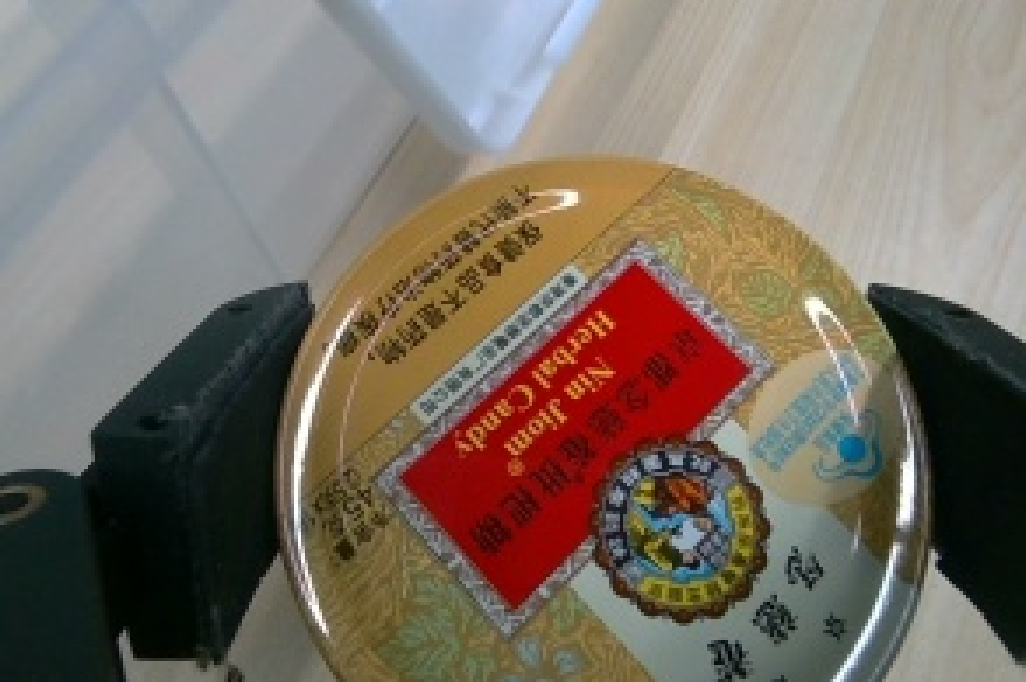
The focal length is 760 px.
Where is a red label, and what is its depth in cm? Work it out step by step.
Position in the image: (635, 368)
Edge pixels: (456, 544), (689, 311)
Size in the image = √((689 − 456)² + (544 − 311)²) = 330 px
Actual size ≈ 3.3 cm
Depth = focal length × actual size ÷ size in the image = 760 × 3.3 ÷ 330 = 7.6 cm
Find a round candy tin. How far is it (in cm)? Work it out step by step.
Position in the image: (604, 466)
Edge pixels: (285, 428), (919, 428)
Size in the image = 919 − 285 = 634 px
Actual size ≈ 6.5 cm
Depth = focal length × actual size ÷ size in the image = 760 × 6.5 ÷ 634 = 7.8 cm
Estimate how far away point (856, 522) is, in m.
0.075
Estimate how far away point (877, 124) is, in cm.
21.0
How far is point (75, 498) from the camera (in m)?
0.063
